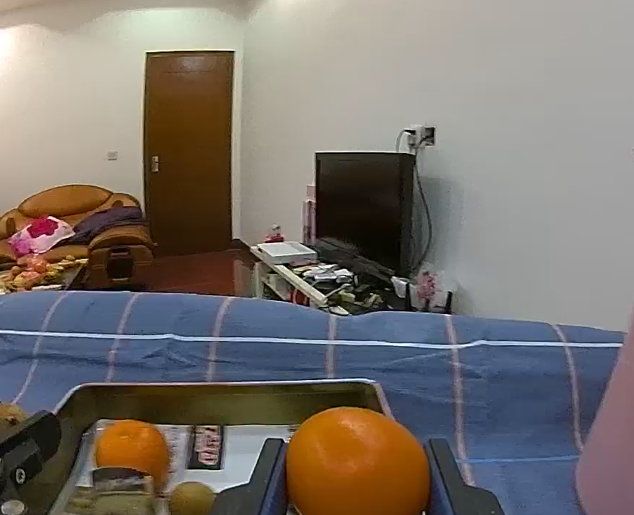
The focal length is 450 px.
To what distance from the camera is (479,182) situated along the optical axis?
138.5cm

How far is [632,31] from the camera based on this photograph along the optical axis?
79.6cm

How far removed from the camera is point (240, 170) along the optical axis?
4.399 m

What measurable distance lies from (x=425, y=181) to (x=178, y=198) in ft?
10.331

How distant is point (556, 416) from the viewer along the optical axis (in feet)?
0.871

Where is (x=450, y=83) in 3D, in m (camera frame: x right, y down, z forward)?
(0.462, -0.650, 1.488)

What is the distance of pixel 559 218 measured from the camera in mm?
1091

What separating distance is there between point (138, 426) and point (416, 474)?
18.9cm

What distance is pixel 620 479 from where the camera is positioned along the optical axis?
0.169 meters

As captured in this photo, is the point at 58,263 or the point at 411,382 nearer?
the point at 411,382

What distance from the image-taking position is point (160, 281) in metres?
3.507

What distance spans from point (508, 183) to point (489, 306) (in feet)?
1.321

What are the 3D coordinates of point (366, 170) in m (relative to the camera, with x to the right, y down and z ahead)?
(0.192, -0.351, 1.752)

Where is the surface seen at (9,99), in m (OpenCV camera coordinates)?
(-2.951, -1.661, 3.362)

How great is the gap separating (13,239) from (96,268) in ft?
2.737

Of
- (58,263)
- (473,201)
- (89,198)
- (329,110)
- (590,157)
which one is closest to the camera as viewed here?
(590,157)

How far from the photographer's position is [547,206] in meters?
1.127

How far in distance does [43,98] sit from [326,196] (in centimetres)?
329.6

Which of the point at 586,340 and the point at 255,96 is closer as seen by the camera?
the point at 586,340

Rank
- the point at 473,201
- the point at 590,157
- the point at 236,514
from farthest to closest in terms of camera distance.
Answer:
the point at 473,201, the point at 590,157, the point at 236,514

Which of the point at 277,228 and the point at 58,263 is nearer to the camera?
the point at 58,263

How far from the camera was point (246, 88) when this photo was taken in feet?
13.483

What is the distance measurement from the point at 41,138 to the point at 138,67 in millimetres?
1135
